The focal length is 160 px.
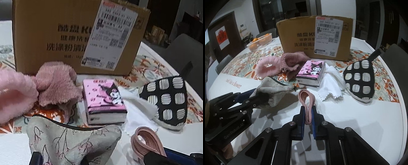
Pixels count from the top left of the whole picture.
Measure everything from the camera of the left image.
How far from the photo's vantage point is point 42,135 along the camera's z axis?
115 millimetres

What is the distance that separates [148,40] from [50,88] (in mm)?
2419

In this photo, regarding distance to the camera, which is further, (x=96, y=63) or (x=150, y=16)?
(x=150, y=16)

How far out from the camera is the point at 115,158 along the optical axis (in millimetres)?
173

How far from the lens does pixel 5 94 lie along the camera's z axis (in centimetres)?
16.4

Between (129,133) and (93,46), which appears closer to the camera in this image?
(129,133)

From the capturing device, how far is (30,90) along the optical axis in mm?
178

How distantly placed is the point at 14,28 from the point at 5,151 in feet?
0.584

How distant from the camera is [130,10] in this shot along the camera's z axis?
0.255 meters

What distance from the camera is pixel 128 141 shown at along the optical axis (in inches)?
7.90

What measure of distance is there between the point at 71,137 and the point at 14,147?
0.076 m

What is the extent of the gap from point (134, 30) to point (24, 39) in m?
0.191

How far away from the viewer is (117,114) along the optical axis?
0.664 ft

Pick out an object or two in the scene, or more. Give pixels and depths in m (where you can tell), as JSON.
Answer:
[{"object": "hair ties", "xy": [147, 144]}, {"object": "pink fluffy band", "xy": [1, 101]}, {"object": "black checked mitt", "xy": [166, 101], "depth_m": 0.248}, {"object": "mauve towel", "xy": [58, 88], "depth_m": 0.172}, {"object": "pink tissue pack", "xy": [104, 98], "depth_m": 0.212}, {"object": "grey floral pouch", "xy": [73, 142]}]

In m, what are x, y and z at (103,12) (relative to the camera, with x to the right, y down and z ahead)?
(0.009, -0.114, 0.242)

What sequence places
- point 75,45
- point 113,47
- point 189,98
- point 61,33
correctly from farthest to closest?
point 189,98 → point 113,47 → point 75,45 → point 61,33

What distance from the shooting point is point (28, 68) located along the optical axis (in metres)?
0.252

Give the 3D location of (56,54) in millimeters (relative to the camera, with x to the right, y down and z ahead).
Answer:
(-73, -48, 258)
